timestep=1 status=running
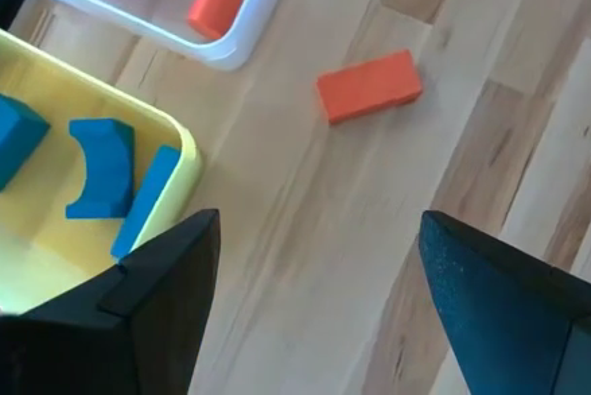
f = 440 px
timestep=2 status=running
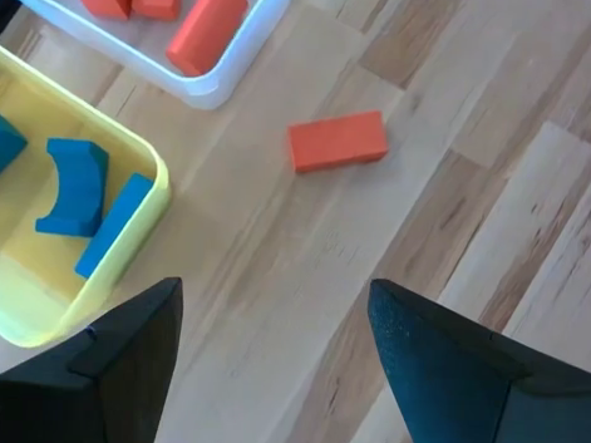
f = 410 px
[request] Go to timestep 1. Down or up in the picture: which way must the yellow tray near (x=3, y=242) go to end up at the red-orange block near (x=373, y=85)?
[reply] up
